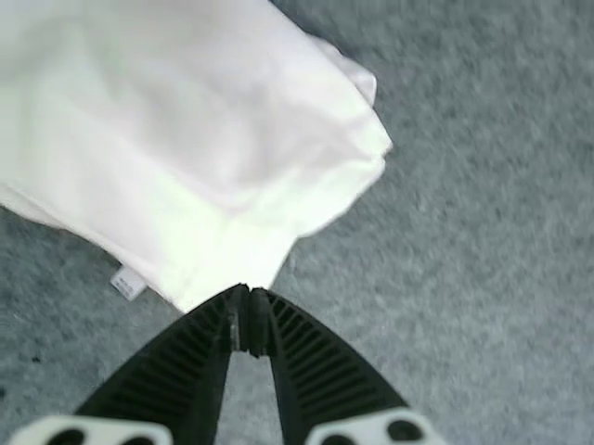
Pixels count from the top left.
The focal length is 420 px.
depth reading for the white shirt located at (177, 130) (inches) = 7.6
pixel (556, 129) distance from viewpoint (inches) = 8.3
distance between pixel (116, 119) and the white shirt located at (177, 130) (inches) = 1.0
